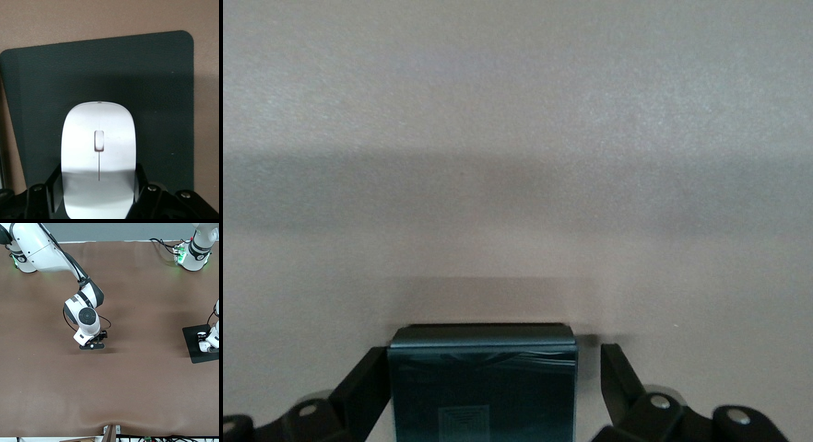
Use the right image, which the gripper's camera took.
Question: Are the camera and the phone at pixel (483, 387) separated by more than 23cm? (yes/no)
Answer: no

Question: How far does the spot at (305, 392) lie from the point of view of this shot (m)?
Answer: About 0.145m from the camera.

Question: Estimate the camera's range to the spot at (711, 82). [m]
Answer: The camera is 0.128m from the spot at (711, 82).

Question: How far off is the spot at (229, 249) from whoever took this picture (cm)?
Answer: Looks like 13.4cm.

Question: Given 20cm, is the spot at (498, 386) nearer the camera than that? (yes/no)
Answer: yes

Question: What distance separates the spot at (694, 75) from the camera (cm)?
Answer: 12.8cm from the camera.

